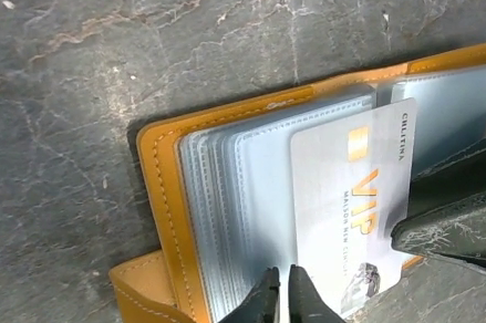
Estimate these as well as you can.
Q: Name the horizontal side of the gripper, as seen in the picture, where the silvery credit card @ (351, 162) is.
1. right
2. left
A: 1. right
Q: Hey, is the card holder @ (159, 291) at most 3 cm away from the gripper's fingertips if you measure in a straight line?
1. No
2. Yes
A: 1. No
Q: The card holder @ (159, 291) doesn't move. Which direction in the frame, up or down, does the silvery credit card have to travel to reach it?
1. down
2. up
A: 1. down
